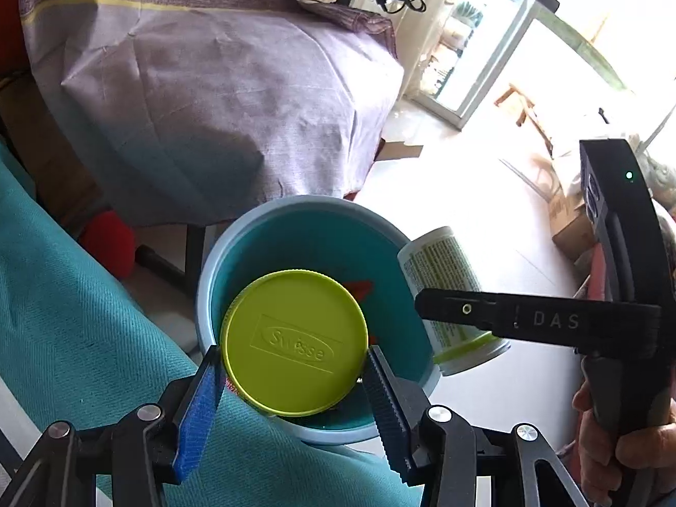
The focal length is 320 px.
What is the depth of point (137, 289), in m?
0.653
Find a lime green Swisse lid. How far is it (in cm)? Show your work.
Position in the image: (294, 332)
Endpoints: (282, 271), (306, 415)
Span in the image = sqrt((306 - 282)^2 + (415 - 271)^2) = 146 px
Actual span: about 5.3 cm
Depth = focal length * actual span / span in the image = 320 * 5.3 / 146 = 11.6 cm
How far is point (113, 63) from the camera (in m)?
0.294
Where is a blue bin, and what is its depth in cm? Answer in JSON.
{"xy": [333, 237], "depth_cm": 35.5}
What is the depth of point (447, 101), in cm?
133.4
